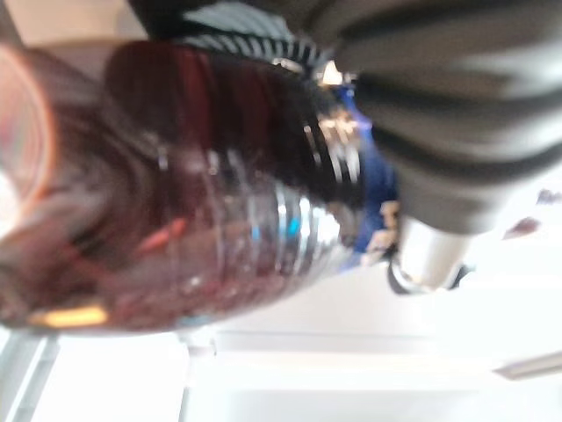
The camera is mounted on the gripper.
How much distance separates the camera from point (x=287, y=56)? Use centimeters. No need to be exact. 8 centimeters.
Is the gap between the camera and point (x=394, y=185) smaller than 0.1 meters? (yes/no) Yes.
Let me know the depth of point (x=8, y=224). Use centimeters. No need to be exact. 5 centimeters.
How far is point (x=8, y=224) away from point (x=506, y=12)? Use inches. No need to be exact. 3 inches.
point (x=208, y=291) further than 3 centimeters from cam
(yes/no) Yes.
